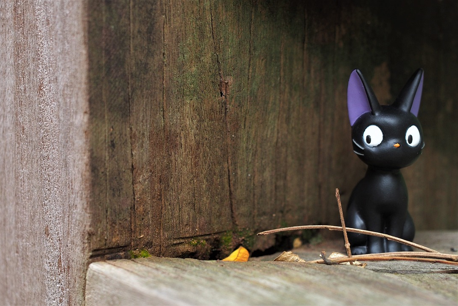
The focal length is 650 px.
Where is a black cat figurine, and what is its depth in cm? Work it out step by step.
Position in the image: (384, 162)
Endpoints: (378, 252), (418, 69)
Size in the image = √((418 − 378)² + (252 − 69)²) = 187 px
True size ≈ 7.2 cm
Depth = focal length × true size ÷ size in the image = 650 × 7.2 ÷ 187 = 25.0 cm
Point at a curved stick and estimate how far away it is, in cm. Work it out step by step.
Position in the image: (351, 230)
Endpoints: (258, 233), (437, 251)
Size in the image = √((437 − 258)² + (251 − 233)²) = 180 px
True size ≈ 6.2 cm
Depth = focal length × true size ÷ size in the image = 650 × 6.2 ÷ 180 = 22.4 cm
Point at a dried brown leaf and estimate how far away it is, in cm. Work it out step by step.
Position in the image: (289, 257)
Endpoints: (274, 259), (305, 261)
Size in the image = √((305 − 274)² + (261 − 259)²) = 31 px
True size ≈ 1.1 cm
Depth = focal length × true size ÷ size in the image = 650 × 1.1 ÷ 31 = 23.1 cm
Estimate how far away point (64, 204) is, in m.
0.231
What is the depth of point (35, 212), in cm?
25.2
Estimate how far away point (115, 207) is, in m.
0.225
